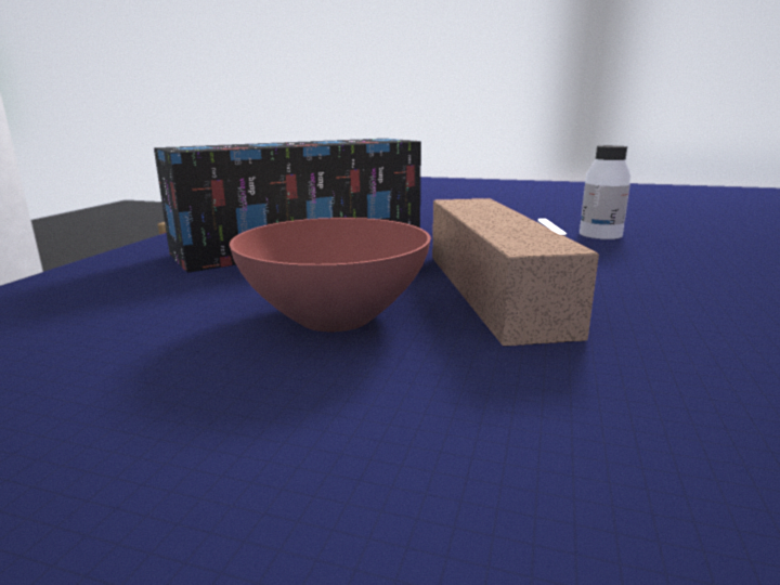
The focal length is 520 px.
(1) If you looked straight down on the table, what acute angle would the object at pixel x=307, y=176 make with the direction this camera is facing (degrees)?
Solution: approximately 57 degrees
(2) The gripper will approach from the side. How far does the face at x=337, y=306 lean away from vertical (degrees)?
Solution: approximately 36 degrees
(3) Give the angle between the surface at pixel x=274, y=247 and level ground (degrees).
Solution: approximately 65 degrees
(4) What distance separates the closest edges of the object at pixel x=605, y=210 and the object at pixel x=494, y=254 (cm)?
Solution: approximately 14.4 cm
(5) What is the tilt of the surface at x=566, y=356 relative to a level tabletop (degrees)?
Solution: approximately 0 degrees
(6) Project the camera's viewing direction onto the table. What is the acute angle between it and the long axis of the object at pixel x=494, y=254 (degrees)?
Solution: approximately 8 degrees
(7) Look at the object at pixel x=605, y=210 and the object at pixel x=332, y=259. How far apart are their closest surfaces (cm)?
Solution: approximately 27.6 cm
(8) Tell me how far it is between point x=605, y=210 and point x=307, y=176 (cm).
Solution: approximately 31.0 cm
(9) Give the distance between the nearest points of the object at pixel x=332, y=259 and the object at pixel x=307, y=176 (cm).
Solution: approximately 9.9 cm
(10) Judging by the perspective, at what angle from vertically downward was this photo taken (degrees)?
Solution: approximately 71 degrees
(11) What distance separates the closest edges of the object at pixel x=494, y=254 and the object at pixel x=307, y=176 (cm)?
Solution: approximately 8.2 cm
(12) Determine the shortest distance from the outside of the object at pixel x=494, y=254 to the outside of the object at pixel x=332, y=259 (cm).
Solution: approximately 3.3 cm
